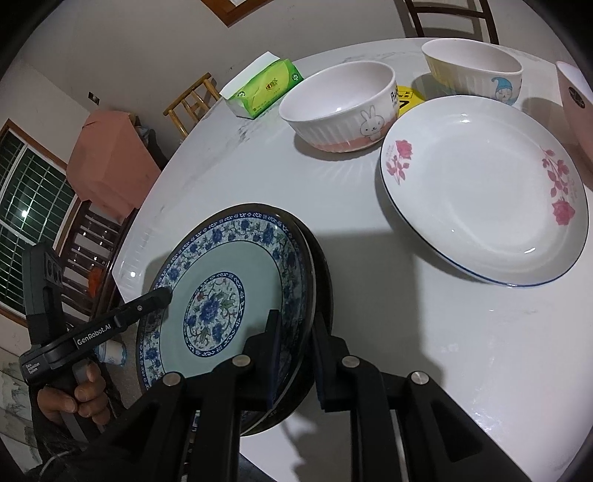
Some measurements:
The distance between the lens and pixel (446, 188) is 14 cm.
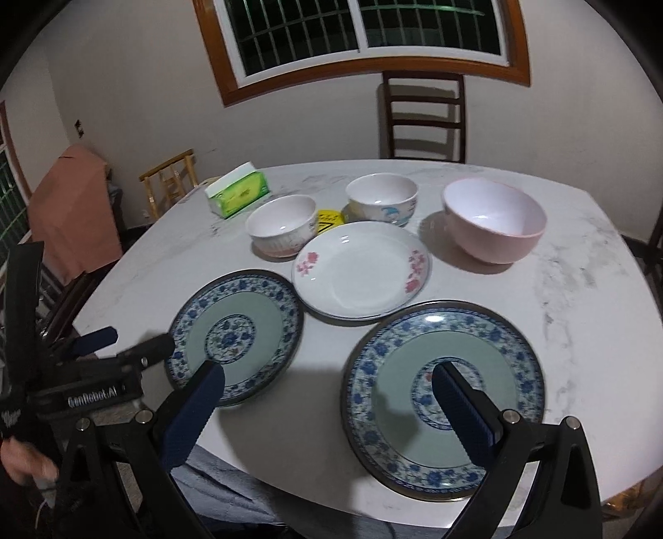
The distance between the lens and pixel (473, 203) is 32 cm.
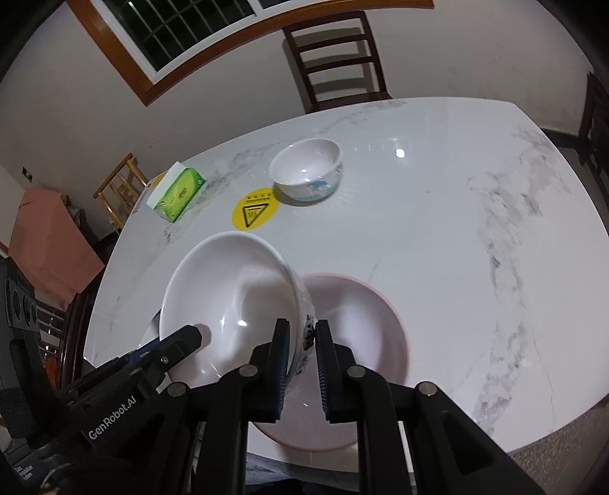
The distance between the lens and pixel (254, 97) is 93 cm.
